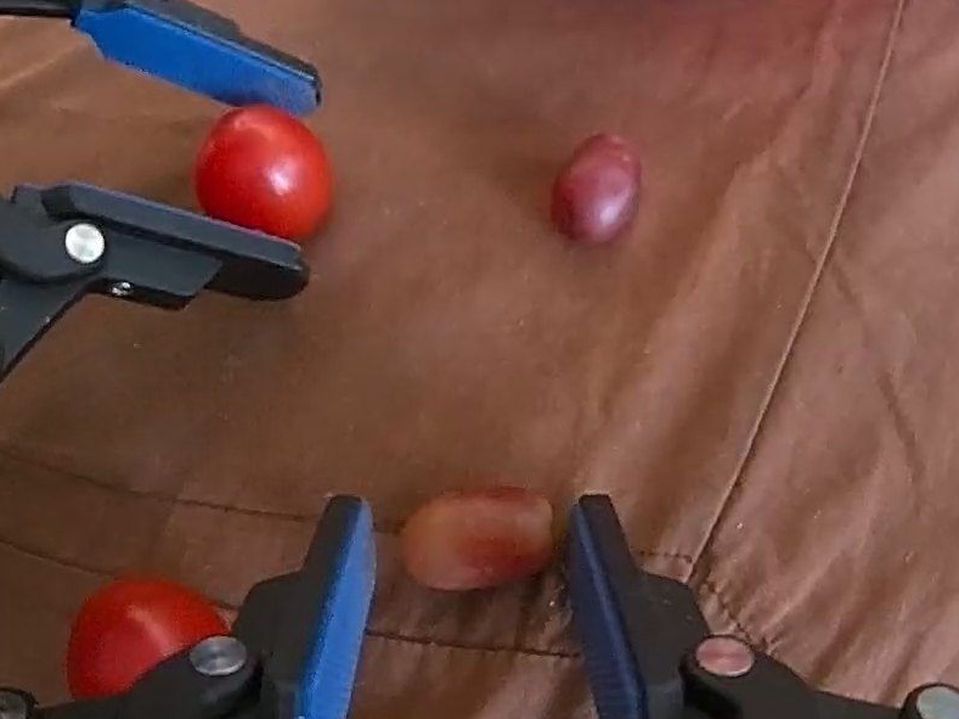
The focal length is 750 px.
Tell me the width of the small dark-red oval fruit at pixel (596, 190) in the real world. Something like 1.8 cm.
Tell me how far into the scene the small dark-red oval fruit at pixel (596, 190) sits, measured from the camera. Estimated at 15.1 cm.
